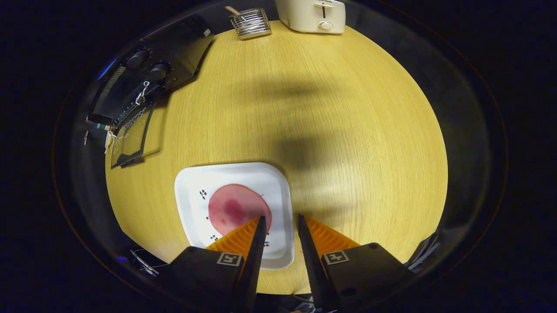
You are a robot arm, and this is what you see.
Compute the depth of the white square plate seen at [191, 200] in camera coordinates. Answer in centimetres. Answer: The camera is 16.7 cm from the white square plate seen at [191, 200].
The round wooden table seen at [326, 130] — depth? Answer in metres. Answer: 0.156 m, roughly.
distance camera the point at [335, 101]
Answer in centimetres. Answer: 15.4 cm or so.
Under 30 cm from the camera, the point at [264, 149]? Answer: yep
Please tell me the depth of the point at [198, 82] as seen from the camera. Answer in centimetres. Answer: The point at [198, 82] sits about 17.6 cm away.
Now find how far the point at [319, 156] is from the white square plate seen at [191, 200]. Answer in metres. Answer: That's roughly 0.184 m.
